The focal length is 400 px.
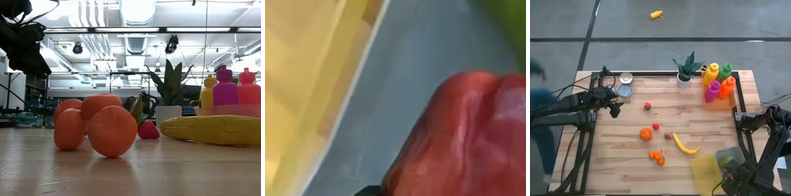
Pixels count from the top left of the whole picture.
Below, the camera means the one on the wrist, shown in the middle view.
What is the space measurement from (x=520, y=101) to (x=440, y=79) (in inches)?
3.34

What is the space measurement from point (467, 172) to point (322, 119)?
110mm

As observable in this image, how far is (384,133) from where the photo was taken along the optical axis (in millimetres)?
179

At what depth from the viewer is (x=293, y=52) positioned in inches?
7.18

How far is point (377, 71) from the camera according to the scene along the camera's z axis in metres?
0.167

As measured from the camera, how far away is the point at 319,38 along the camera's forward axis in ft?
0.591

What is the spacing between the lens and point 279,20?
0.594 ft

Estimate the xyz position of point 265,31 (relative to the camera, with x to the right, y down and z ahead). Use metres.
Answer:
(-0.054, -0.028, 0.182)

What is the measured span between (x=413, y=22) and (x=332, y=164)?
0.216 ft

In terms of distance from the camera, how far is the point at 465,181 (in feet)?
0.281

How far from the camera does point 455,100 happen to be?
9.4cm

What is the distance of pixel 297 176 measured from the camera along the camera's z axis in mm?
187

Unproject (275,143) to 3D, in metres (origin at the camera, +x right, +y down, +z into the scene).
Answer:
(-0.054, 0.021, 0.189)

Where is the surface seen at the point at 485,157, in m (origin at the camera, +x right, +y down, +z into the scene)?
(0.020, 0.013, 0.086)

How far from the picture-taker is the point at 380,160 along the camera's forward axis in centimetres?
18.2

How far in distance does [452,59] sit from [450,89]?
0.251 ft

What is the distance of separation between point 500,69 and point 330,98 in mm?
75

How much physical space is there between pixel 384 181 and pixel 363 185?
9.1 cm
